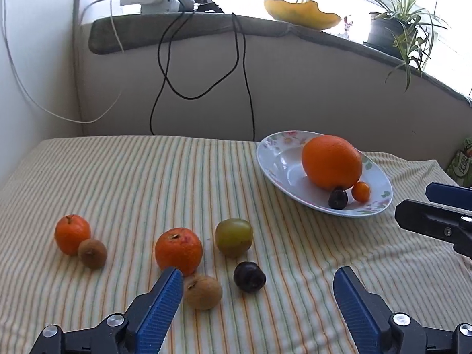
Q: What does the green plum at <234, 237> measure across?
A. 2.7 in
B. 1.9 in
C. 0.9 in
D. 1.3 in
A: D.
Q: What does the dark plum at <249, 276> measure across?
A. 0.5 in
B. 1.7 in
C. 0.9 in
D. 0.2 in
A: C.
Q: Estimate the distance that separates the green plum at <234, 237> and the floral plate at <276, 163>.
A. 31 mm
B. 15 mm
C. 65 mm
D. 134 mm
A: D.
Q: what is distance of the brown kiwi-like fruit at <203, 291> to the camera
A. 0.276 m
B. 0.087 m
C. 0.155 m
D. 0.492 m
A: C.
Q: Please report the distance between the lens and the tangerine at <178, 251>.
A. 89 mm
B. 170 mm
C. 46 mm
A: B.
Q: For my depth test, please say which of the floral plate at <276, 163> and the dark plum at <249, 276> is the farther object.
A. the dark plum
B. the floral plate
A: B.
